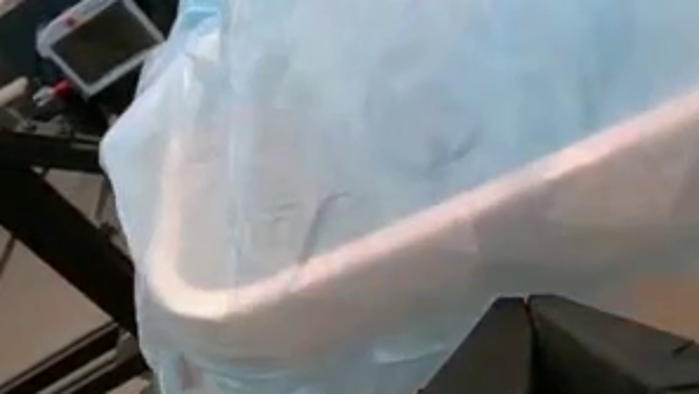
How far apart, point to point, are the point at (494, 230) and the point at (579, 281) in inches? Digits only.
0.7
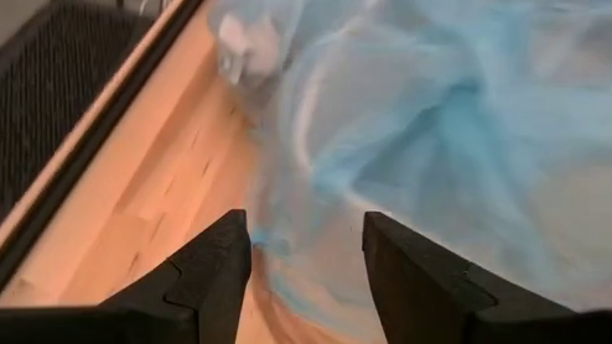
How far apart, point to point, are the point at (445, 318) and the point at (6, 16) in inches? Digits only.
81.5
